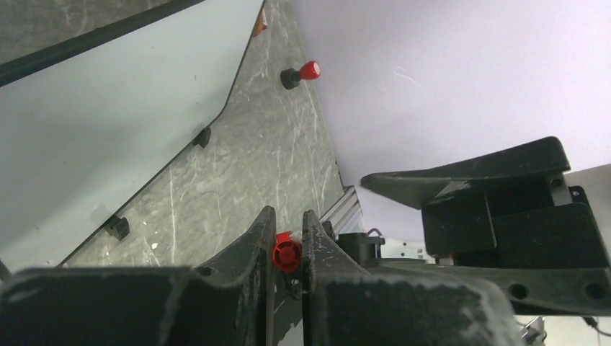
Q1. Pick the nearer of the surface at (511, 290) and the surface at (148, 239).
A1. the surface at (511, 290)

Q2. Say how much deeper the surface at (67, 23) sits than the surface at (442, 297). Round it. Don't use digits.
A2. twenty-eight centimetres

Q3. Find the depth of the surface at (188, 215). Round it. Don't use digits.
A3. forty-one centimetres

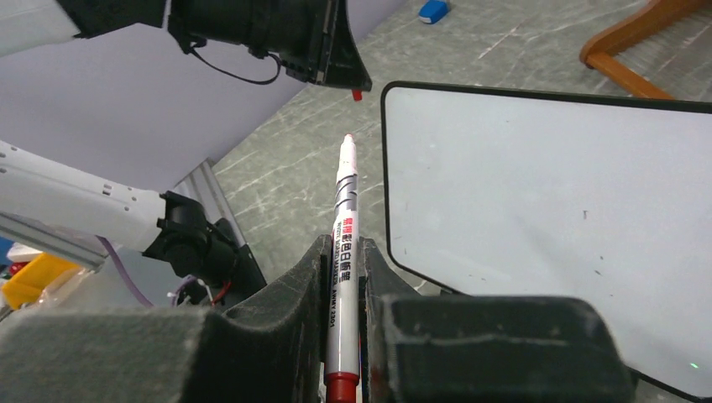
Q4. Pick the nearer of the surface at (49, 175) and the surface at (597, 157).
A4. the surface at (597, 157)

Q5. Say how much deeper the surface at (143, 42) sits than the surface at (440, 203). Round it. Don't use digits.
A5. twenty-four centimetres

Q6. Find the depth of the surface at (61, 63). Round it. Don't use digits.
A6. fifty-six centimetres

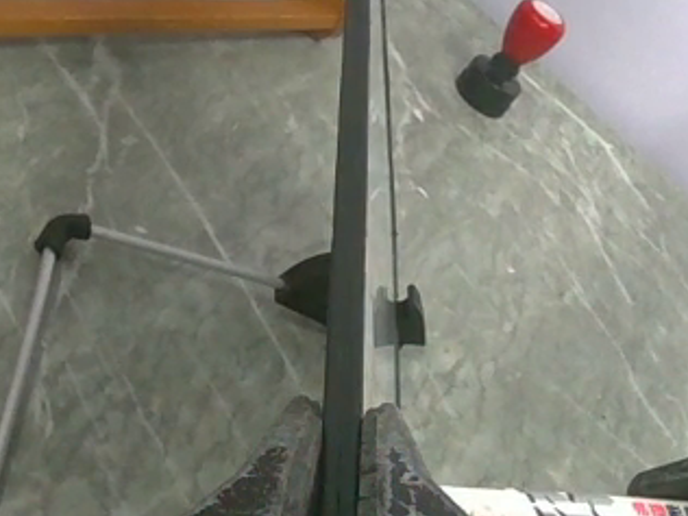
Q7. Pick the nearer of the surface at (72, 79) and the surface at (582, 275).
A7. the surface at (72, 79)

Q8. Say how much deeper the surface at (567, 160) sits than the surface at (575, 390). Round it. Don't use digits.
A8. seventeen centimetres

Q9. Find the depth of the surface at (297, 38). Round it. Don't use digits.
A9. fifty-eight centimetres

